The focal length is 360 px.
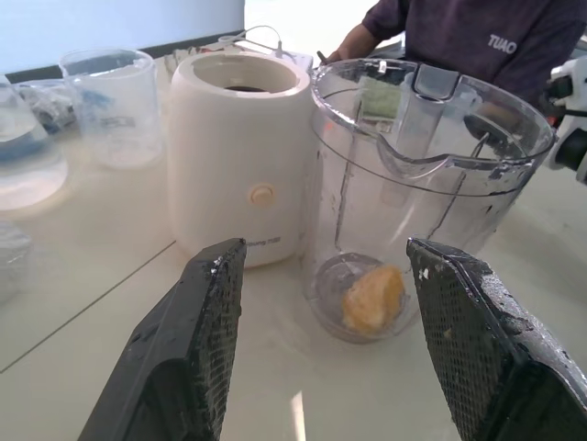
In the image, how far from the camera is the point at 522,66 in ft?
2.780

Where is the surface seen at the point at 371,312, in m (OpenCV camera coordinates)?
(0.058, 0.065, 0.261)

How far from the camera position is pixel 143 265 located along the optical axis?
1.064ft

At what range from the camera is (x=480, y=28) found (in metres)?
0.857

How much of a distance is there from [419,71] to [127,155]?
0.335 meters

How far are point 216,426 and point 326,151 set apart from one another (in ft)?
0.490

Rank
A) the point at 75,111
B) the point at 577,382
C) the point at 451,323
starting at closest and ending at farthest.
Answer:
1. the point at 577,382
2. the point at 451,323
3. the point at 75,111

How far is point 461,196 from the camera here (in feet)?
0.555

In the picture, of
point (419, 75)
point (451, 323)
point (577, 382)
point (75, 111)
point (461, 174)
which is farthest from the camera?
point (75, 111)

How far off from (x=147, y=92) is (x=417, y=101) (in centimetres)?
29.3

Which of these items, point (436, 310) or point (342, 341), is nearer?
point (436, 310)

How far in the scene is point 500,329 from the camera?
0.061m

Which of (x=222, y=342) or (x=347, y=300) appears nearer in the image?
(x=222, y=342)

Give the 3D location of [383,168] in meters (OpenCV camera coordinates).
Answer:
(0.044, -0.026, 0.171)

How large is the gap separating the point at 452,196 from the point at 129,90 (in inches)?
13.73

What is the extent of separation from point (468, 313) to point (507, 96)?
0.209m

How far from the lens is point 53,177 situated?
361 mm

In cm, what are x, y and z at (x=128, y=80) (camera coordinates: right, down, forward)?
(-16.9, -14.7, 37.0)

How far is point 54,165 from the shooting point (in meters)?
0.363

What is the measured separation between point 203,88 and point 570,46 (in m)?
0.971

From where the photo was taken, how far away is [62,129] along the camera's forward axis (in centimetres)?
44.0

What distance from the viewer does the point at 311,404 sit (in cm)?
24.6

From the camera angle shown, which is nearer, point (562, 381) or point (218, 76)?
point (562, 381)
